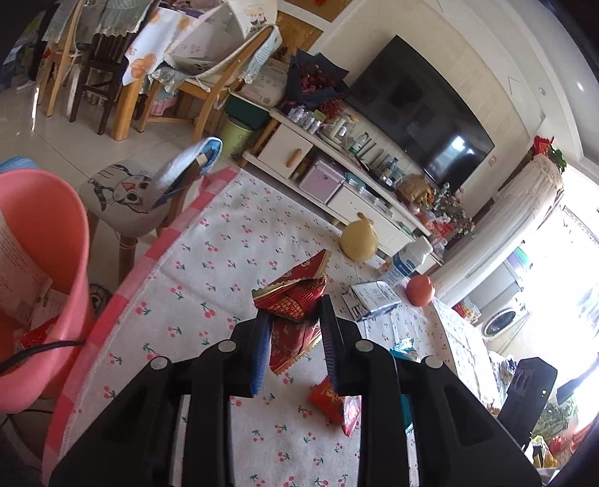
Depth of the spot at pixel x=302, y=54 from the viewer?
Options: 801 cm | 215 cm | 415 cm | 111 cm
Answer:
111 cm
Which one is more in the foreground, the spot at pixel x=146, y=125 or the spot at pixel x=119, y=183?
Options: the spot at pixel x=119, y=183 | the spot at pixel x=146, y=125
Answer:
the spot at pixel x=119, y=183
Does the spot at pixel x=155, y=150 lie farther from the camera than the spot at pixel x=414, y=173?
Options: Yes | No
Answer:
No
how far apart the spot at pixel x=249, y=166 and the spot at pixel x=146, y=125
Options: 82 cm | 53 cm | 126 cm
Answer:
82 cm
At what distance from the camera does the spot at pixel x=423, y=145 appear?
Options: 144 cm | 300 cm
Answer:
144 cm
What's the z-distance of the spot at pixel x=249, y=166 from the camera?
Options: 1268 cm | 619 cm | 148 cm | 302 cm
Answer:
148 cm
